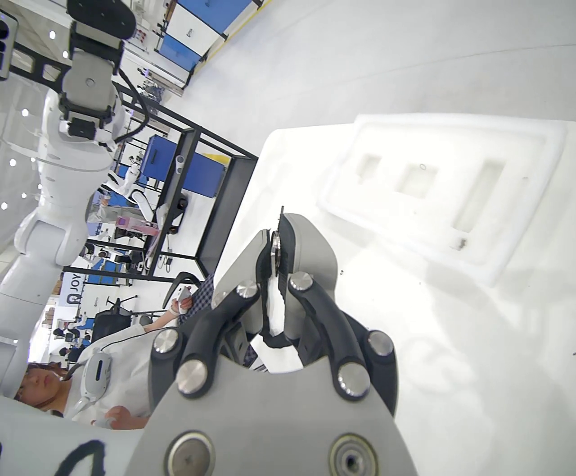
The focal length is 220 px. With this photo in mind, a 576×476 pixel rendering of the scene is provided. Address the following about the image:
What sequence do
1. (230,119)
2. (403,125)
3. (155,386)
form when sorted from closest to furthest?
1. (155,386)
2. (403,125)
3. (230,119)

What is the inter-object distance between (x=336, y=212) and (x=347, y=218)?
0.026 m

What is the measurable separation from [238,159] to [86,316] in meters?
4.503

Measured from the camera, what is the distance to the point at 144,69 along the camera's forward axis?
453.9cm

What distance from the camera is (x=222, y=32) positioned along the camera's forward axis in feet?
11.892

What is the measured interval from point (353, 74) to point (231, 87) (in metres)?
2.249

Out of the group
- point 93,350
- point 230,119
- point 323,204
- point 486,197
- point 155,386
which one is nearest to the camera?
point 155,386

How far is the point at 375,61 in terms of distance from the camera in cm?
123.6

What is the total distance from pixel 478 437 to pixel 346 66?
1.806m

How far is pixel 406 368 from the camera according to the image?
1.001 ft

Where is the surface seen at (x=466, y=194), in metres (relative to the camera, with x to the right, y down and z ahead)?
(0.252, -0.045, 0.276)

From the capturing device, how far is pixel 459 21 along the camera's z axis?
91.0cm

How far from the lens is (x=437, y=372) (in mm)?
277

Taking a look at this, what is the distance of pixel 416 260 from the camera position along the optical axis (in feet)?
1.080

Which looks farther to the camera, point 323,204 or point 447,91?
point 447,91

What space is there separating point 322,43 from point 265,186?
1.724 meters

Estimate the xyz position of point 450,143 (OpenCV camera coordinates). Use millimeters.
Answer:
(251, -126, 302)

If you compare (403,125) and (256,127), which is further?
(256,127)

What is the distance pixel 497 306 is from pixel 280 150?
2.016ft

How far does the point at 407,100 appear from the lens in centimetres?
104.7

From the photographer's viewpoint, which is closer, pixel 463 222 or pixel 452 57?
pixel 463 222

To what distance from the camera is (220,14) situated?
3.286 meters

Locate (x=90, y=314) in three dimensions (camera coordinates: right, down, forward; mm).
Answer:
(-3486, 1584, 3752)
